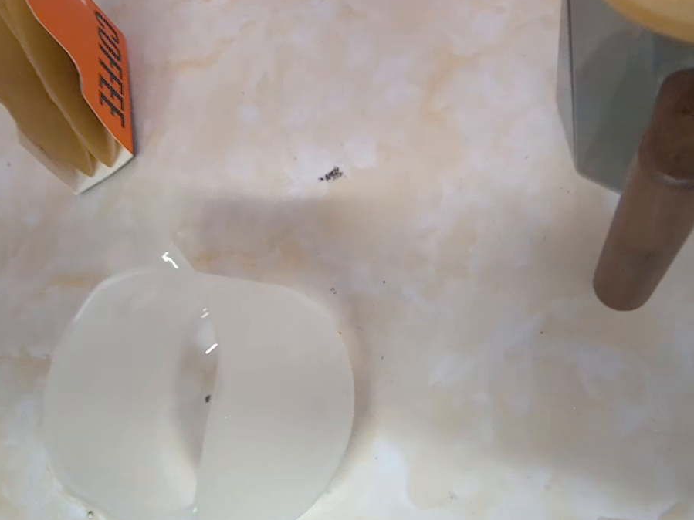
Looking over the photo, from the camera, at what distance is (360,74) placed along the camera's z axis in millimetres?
286

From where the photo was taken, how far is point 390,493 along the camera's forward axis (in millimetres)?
209

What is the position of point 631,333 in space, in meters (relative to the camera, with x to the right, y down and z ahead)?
(0.107, 0.026, 0.192)

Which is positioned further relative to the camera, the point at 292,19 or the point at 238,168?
the point at 292,19

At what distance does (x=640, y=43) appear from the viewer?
141 millimetres

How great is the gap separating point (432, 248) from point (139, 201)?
0.190 meters

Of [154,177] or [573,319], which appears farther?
[154,177]

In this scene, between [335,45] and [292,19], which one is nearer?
[335,45]

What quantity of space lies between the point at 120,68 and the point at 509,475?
333mm

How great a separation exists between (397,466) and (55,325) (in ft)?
0.754

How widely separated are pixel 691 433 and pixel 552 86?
14.7 centimetres

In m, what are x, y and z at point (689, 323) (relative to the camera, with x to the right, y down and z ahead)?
(0.125, 0.022, 0.186)

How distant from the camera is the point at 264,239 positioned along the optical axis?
0.276 metres

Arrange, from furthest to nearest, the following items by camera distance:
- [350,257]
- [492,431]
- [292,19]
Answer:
[292,19], [350,257], [492,431]

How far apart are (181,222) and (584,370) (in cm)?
22.4

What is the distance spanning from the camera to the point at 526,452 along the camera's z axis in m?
0.193

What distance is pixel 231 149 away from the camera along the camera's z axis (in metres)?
0.306

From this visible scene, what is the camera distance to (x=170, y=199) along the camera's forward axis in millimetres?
313

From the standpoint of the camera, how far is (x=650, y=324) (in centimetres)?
19.1

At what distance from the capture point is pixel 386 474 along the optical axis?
21.1cm

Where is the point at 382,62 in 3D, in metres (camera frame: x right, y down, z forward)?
(0.019, -0.098, 0.282)

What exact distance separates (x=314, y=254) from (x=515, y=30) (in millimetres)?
141

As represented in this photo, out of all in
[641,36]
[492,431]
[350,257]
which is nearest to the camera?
[641,36]
